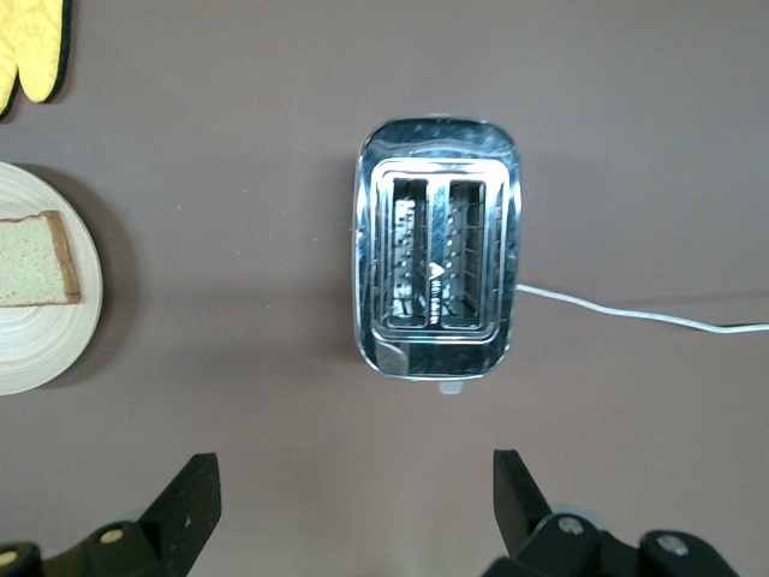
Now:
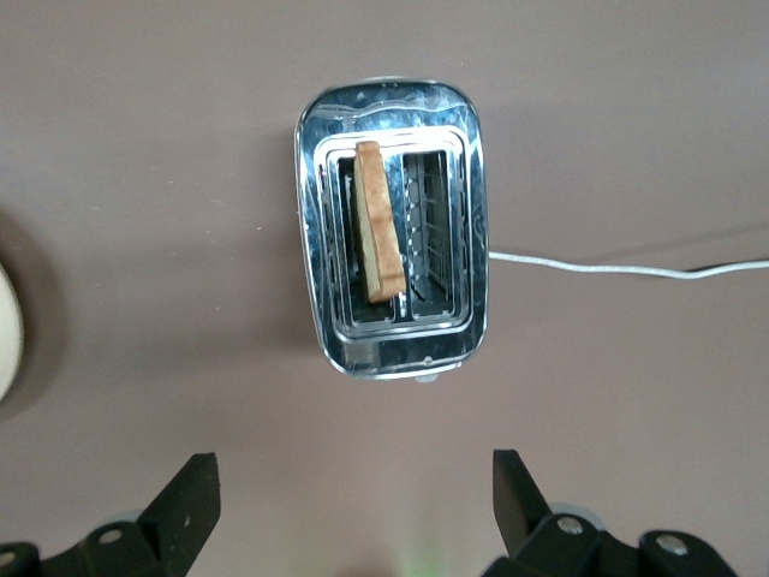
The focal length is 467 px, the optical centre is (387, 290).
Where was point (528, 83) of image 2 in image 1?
[572, 134]
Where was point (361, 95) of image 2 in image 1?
[418, 127]
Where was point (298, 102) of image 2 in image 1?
[363, 133]
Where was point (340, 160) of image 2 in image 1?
[395, 180]
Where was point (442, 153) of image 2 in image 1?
[484, 183]
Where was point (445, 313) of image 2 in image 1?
[472, 326]
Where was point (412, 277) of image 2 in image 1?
[447, 298]
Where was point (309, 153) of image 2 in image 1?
[368, 171]
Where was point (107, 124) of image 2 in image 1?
[200, 137]
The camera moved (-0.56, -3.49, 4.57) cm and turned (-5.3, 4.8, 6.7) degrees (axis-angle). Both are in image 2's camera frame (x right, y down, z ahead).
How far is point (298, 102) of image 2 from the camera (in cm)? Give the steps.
In image 1: (363, 133)
Lens distortion: small
Without the rotation = (363, 133) rotated by (5.3, -4.8, -6.7) degrees = (300, 88)
Disparity in y = 88 − 102 = -14 px
Pixels from centre = 88 − 290 = -202 px
Depth = (focal length × move down − pixels from centre × move ahead) ÷ disparity = (467 × (-3.49) − (-202) × 4.57) ÷ (-14) = (-1629.83 − (-923.14)) ÷ (-14) = -706.69 ÷ (-14) = 50.5 cm
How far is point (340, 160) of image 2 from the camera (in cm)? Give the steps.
In image 1: (395, 180)
Lens distortion: small
Without the rotation = (395, 180) rotated by (5.3, -4.8, -6.7) degrees = (340, 135)
Disparity in y = 135 − 160 = -25 px
Pixels from centre = 135 − 290 = -155 px
Depth = (focal length × move down − pixels from centre × move ahead) ÷ disparity = (467 × (-3.49) − (-155) × 4.57) ÷ (-25) = (-1629.83 − (-708.35)) ÷ (-25) = -921.48 ÷ (-25) = 36.9 cm
